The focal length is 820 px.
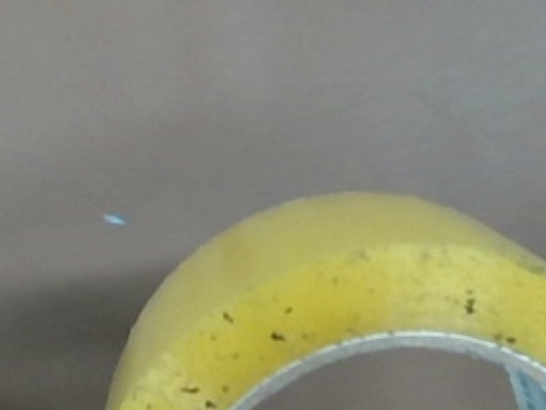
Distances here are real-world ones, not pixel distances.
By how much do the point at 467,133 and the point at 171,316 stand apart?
26.4cm

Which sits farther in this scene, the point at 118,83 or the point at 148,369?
the point at 118,83

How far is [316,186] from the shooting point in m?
0.380

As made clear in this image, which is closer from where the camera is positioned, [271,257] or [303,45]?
[271,257]

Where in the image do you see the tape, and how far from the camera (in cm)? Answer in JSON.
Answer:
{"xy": [400, 310], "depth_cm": 12.6}

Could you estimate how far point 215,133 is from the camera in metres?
0.381

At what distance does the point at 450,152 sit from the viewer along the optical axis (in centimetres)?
37.7

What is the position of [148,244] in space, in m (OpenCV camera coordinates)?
(-0.060, 0.019, 0.382)

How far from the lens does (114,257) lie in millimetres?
383

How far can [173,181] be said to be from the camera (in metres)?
0.381

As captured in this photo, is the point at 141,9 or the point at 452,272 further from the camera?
the point at 141,9

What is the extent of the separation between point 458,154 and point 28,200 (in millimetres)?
202

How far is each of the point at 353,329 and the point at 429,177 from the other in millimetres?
260

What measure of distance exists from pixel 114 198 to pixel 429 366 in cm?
16.5

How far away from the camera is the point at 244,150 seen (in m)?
0.380

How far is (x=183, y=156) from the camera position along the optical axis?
0.381 meters

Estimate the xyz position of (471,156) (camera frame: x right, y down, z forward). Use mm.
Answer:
(89, -22, 377)

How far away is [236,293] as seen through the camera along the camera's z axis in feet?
0.410
